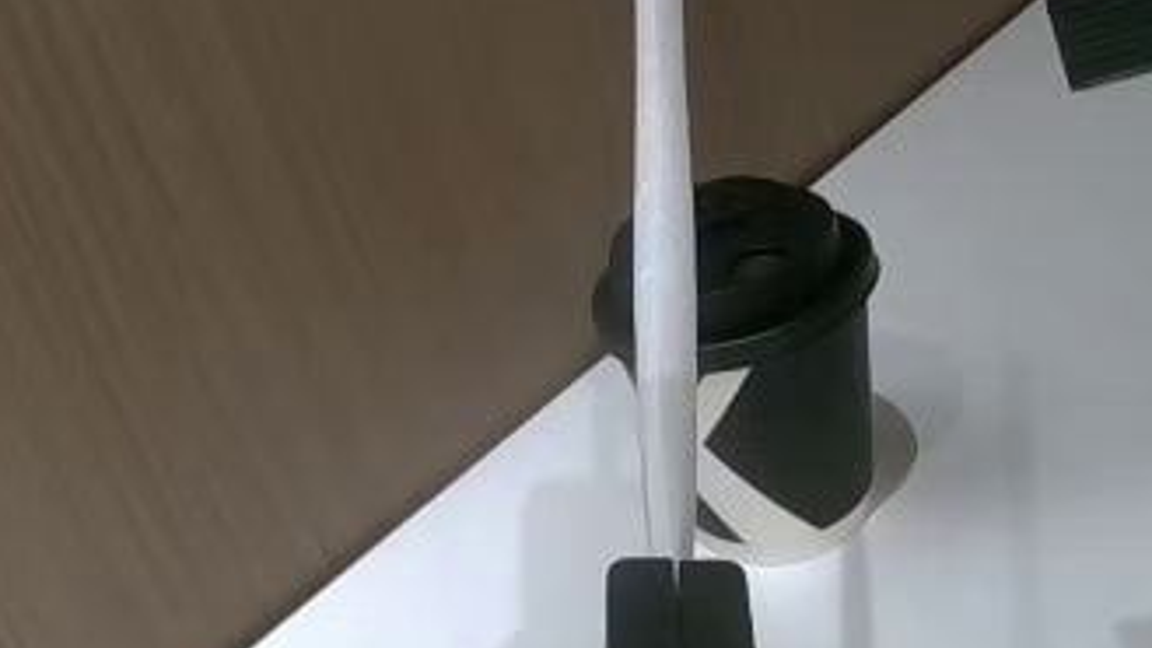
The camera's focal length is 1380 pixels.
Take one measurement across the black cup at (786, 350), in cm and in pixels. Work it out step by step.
True size ≈ 12.2 cm
Opposite edges: (785, 183), (789, 558)
Size in pixels = √((789 − 785)² + (558 − 183)²) = 375 px
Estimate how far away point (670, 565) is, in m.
0.173
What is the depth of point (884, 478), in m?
0.482
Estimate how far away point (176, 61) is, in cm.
43.2
